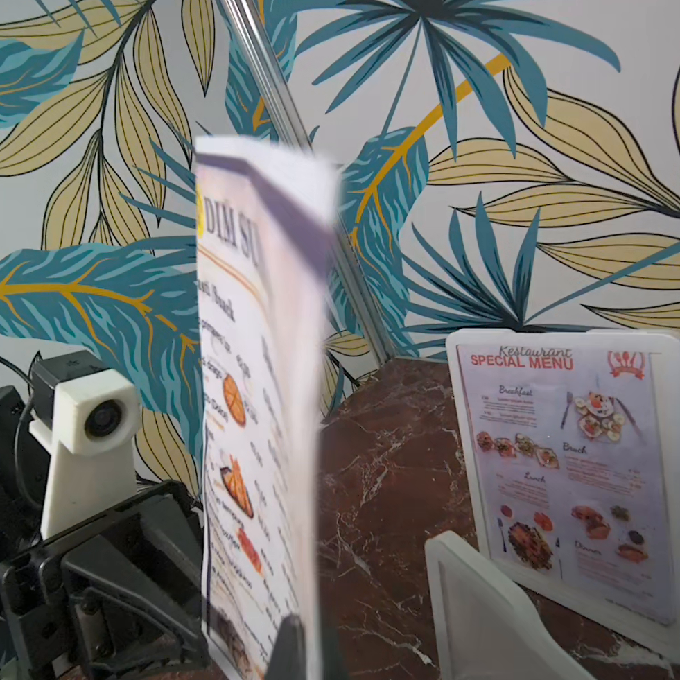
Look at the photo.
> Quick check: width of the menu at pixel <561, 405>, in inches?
approximately 5.8 in
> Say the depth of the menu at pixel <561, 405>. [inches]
approximately 13.3 in
